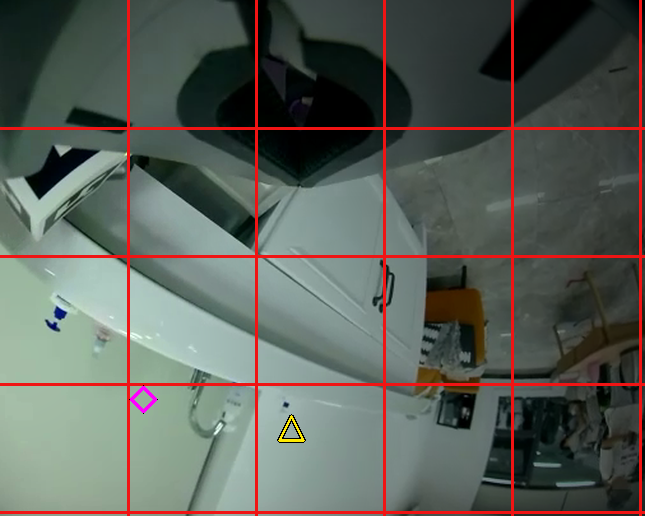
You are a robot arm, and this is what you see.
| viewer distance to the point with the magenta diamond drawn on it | 40.8 cm. |
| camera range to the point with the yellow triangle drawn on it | 64.3 cm. |
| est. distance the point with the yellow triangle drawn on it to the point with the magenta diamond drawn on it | 62.3 cm. |
